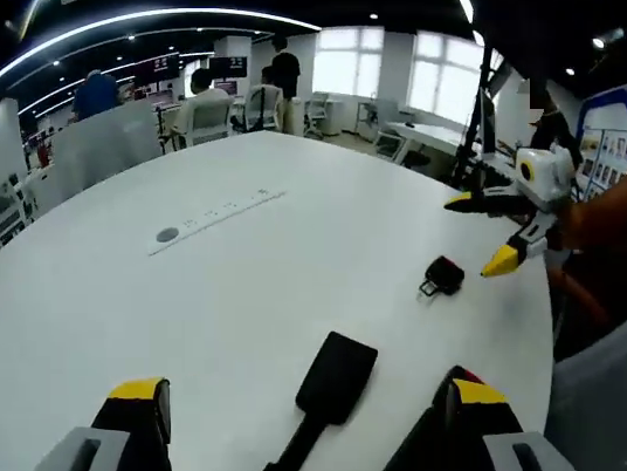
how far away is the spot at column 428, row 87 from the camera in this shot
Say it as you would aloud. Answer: Three hundred fifty-two centimetres
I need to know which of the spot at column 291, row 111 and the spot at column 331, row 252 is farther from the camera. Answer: The spot at column 291, row 111
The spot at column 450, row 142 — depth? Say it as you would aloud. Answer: One hundred seventy-eight centimetres
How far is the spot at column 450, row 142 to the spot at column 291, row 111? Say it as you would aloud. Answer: Two hundred twenty-seven centimetres
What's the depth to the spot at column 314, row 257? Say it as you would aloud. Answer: Thirty-five centimetres
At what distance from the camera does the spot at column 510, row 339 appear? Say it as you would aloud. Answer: Twenty-four centimetres
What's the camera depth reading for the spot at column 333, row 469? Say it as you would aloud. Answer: Thirteen centimetres
